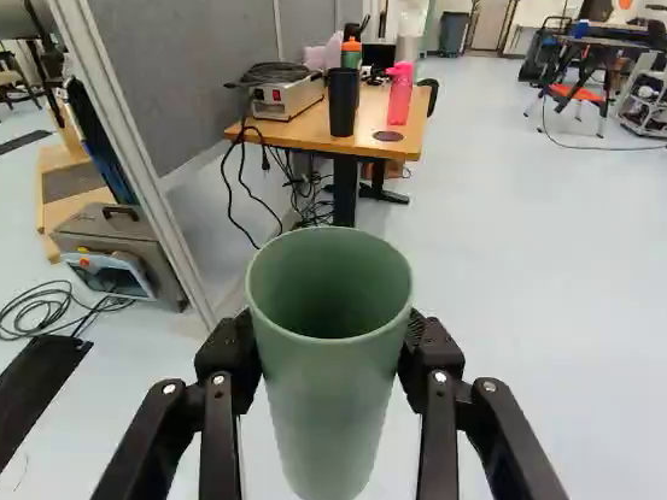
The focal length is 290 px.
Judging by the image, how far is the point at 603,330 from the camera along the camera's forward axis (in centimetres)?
116.9

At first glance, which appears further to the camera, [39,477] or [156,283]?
[156,283]

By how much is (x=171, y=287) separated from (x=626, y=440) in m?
1.63

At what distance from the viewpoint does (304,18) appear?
1.37 metres

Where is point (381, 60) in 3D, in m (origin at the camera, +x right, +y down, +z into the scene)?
(0.300, -1.173, 1.783)

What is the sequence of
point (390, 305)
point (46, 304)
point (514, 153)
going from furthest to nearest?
point (514, 153)
point (46, 304)
point (390, 305)

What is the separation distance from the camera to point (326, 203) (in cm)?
191.6

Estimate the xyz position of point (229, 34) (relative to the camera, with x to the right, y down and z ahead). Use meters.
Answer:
(-0.327, -0.684, 0.907)

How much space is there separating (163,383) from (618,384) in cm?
145.4

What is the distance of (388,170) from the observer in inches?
84.83

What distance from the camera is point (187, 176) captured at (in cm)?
83.5

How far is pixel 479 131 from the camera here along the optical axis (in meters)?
3.03

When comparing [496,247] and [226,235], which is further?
[496,247]

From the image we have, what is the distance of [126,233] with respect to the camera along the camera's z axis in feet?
3.45

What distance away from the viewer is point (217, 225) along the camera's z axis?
1020 millimetres

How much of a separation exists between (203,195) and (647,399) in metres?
1.65

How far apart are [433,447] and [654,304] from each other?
1.87m

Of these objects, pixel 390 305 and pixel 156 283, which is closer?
pixel 390 305

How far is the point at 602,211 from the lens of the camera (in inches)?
73.54

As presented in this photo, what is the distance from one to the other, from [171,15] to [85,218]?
0.85 metres

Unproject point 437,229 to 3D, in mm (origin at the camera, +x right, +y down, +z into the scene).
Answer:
(610, -122, 1691)

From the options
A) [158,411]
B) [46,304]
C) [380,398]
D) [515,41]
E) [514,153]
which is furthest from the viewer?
[515,41]

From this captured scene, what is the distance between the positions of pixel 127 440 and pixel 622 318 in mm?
1746
